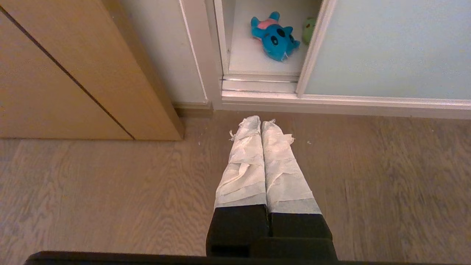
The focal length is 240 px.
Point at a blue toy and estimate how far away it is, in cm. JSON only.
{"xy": [280, 43], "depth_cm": 77.0}
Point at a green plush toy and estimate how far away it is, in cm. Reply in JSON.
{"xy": [308, 26], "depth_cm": 81.6}
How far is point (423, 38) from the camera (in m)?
0.55
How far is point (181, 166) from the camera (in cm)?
76.9
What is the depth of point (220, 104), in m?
0.83
